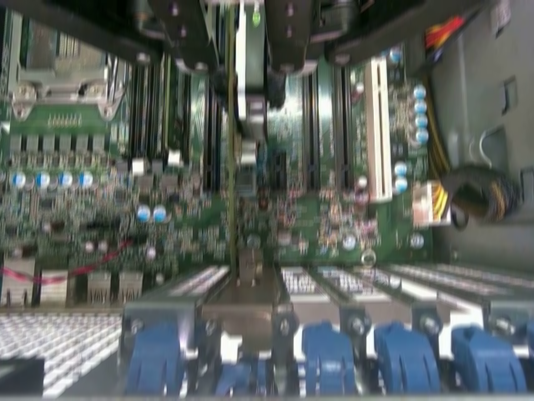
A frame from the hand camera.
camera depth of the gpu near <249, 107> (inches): 5.3
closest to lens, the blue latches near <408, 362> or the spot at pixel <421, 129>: blue latches near <408, 362>
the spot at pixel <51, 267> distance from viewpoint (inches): 7.1
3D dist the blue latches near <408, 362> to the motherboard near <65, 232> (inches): 8.0
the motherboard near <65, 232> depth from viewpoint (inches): 7.9
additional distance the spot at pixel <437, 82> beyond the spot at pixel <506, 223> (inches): 2.2
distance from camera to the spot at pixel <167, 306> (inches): 3.6
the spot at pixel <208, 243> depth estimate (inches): 7.9
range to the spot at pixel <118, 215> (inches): 7.9
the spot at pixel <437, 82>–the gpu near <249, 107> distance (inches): 5.4
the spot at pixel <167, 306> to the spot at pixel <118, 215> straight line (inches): 5.1
